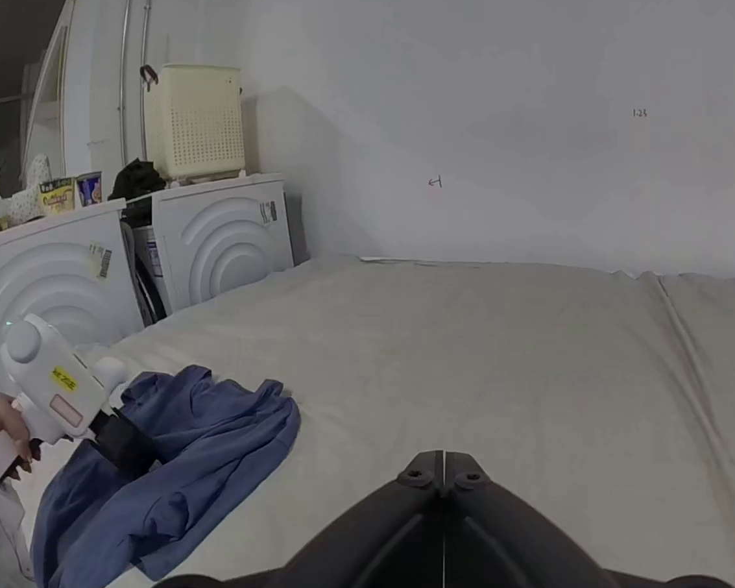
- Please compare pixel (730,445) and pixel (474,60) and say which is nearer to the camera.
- Pixel (730,445), I think.
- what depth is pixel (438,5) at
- Approximately 96.2 cm.
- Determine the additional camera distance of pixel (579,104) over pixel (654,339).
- Roughly 35.7 cm.
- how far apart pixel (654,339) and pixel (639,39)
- Best guess: 85.0 cm.
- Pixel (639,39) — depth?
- Its depth is about 65.3 cm.
